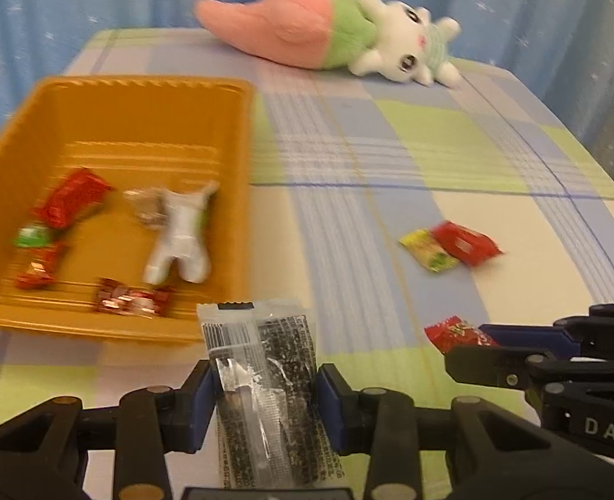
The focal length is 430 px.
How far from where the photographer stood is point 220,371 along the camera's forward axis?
14.2 centimetres

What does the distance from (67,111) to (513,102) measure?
2.195 ft

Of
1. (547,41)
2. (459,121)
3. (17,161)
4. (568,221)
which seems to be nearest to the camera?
(17,161)

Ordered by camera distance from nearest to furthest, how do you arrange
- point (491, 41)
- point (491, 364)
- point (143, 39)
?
point (491, 364) → point (143, 39) → point (491, 41)

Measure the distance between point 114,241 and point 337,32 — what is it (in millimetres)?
382

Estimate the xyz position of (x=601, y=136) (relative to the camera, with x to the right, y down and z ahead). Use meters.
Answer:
(0.967, -0.375, 1.128)

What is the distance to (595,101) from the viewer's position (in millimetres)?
851

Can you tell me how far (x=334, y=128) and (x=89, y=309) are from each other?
1.076 feet

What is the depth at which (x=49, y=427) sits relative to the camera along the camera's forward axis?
0.237 ft

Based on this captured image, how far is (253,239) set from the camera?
0.344m

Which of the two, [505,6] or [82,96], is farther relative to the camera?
[505,6]

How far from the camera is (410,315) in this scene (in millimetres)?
318

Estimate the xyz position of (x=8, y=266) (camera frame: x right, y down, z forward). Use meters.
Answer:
(-0.229, 0.011, 0.274)

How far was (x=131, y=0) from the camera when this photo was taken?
0.629 m

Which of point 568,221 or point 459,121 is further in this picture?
point 459,121

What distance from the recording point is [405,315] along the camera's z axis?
1.042 ft

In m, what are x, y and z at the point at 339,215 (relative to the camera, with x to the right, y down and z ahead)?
(0.029, -0.031, 0.380)

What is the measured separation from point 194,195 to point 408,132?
289 mm

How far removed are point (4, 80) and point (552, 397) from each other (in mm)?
962

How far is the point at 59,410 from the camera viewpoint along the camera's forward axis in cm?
8.0

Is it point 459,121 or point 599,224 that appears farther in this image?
point 459,121

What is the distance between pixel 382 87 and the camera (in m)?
0.577

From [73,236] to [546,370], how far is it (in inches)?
13.01
